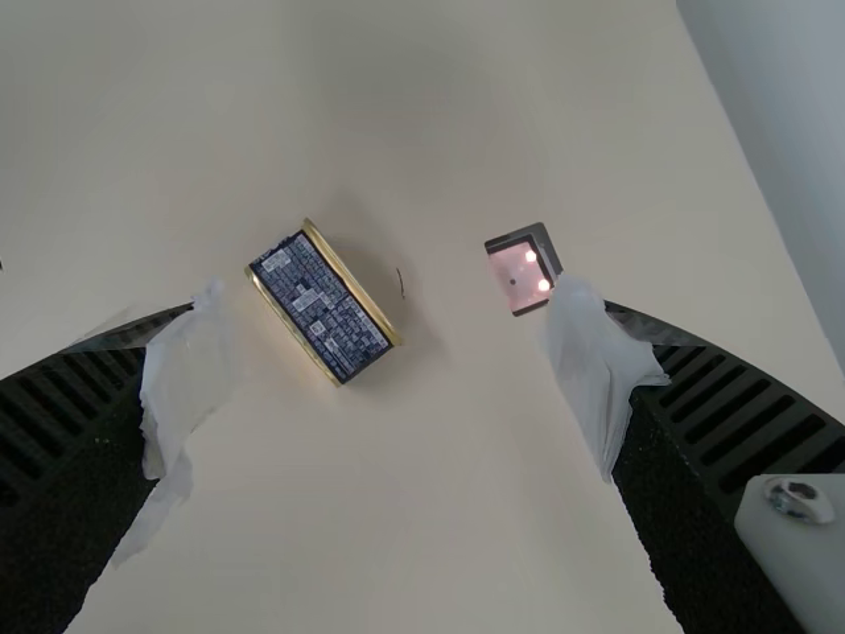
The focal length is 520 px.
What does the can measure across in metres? about 0.050 m
